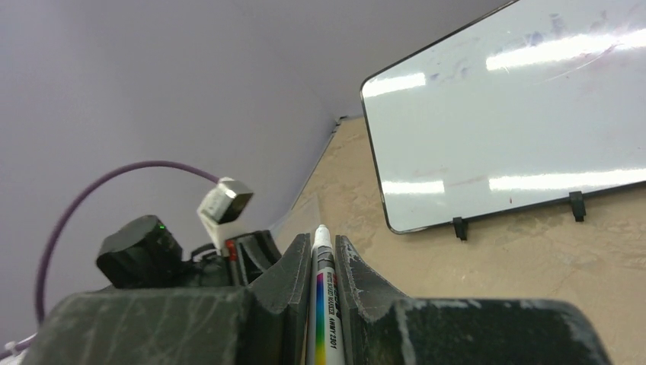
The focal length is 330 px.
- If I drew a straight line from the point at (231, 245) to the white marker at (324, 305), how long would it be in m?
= 0.258
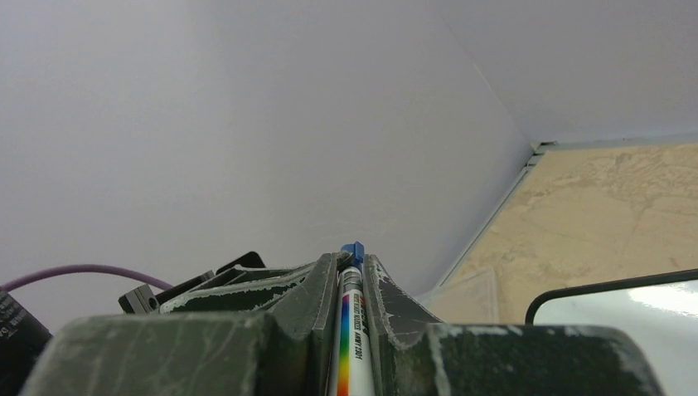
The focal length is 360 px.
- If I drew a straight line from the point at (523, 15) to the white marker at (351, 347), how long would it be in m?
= 0.604
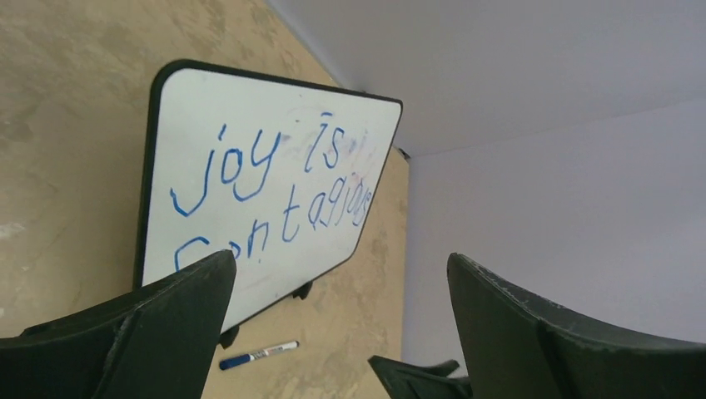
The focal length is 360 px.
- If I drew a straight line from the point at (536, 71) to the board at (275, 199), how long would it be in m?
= 0.619
